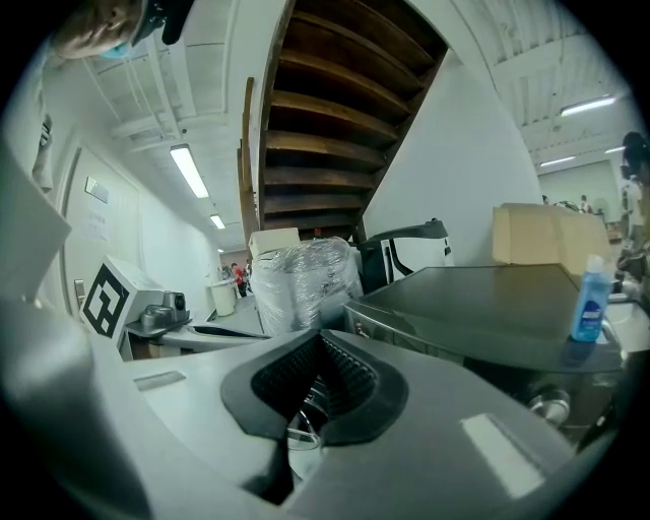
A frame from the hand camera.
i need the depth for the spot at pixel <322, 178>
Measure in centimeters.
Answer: approximately 125.1 centimeters
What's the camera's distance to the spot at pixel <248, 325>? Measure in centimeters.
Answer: approximately 239.3 centimeters
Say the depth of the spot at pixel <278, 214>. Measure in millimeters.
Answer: approximately 1388 millimeters
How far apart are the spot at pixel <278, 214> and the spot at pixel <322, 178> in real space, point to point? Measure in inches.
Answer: approximately 20.6 inches
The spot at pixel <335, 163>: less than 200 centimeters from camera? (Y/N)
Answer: Y
